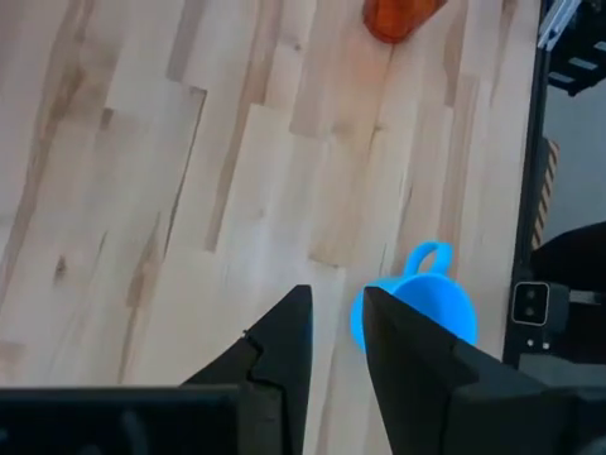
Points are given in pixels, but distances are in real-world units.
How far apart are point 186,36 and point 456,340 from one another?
1.397 feet

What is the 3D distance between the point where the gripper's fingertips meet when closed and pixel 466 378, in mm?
52

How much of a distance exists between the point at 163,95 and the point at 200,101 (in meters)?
0.04

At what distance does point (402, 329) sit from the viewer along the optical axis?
78mm

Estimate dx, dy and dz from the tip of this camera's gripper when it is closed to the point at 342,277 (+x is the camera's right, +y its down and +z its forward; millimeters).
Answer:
(30, 30, 302)

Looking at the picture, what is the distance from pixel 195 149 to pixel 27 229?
0.16m

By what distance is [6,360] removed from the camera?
1.112 feet

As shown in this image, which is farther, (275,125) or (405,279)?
(275,125)

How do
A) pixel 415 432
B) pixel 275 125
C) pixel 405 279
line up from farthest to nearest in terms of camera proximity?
1. pixel 275 125
2. pixel 405 279
3. pixel 415 432

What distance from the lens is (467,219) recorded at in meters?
0.45

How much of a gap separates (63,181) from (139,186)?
0.215 ft

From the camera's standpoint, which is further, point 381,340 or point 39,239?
point 39,239

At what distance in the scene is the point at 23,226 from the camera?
356mm

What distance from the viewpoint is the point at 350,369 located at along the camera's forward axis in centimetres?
40.0

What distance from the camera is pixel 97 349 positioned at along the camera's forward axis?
1.164 feet

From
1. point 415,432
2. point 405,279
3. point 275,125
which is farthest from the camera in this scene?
point 275,125

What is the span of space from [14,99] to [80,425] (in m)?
0.43

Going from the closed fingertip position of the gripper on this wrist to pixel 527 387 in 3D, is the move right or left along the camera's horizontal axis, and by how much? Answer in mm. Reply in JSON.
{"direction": "right", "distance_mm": 22}

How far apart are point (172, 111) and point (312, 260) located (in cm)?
20.0

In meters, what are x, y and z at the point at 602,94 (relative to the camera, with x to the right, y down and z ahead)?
(1.034, -0.460, 1.405)

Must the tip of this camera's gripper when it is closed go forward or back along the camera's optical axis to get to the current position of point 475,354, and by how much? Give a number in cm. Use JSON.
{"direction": "back", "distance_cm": 4.2}

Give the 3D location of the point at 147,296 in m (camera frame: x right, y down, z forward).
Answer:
(-0.142, 0.063, 0.370)

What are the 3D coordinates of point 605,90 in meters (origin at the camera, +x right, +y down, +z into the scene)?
(1.046, -0.474, 1.409)

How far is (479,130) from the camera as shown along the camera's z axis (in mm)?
471

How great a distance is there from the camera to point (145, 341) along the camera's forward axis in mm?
364

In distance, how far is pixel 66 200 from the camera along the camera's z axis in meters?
0.37

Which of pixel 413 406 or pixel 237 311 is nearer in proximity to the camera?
pixel 413 406
